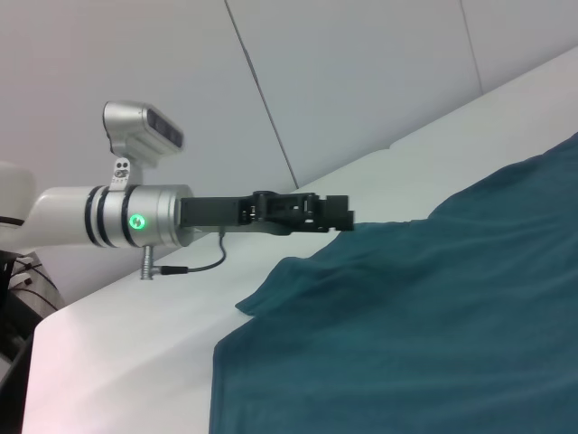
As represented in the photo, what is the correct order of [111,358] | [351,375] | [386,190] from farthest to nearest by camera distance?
1. [386,190]
2. [111,358]
3. [351,375]

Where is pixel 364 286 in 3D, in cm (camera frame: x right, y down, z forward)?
(6.7, 6.3, 51.8)

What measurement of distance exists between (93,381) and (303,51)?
0.575m

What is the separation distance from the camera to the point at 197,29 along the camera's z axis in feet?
2.660

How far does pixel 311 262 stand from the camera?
1.973ft

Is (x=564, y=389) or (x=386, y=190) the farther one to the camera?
(x=386, y=190)

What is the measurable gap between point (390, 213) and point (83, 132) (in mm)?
452

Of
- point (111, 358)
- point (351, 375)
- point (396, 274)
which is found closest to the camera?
point (351, 375)

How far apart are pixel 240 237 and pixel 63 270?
0.885 feet

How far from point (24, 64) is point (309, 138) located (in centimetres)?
43.1

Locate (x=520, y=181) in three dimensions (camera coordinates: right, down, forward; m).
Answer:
(0.248, -0.041, 0.603)

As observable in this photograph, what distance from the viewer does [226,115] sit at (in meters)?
0.861

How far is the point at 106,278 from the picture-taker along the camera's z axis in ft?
2.760

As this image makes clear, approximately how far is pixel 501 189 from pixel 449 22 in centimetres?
46.2

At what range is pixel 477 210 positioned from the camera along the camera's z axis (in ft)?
1.896

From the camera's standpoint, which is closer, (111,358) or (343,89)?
(111,358)

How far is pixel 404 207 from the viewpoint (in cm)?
67.5

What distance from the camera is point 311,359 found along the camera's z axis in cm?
45.1

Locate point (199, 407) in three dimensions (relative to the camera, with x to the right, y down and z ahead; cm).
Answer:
(-8.0, 15.8, 46.4)

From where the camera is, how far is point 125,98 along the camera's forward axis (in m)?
0.799

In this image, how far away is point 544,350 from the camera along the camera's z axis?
1.194 ft

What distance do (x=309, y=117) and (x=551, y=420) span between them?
2.198 ft

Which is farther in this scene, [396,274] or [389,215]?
[389,215]
